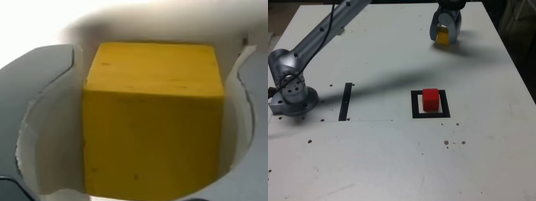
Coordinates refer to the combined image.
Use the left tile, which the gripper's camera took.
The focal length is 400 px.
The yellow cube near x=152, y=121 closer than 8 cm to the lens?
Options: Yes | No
No
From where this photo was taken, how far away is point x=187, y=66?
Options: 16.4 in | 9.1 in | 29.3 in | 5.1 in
5.1 in
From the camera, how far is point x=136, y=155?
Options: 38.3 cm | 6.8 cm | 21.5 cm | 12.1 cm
12.1 cm
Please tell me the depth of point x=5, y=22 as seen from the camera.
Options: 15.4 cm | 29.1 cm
15.4 cm
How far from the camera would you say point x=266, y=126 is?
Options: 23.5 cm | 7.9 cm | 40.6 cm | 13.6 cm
7.9 cm
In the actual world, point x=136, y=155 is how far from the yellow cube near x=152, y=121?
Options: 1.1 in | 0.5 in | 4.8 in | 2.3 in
0.5 in
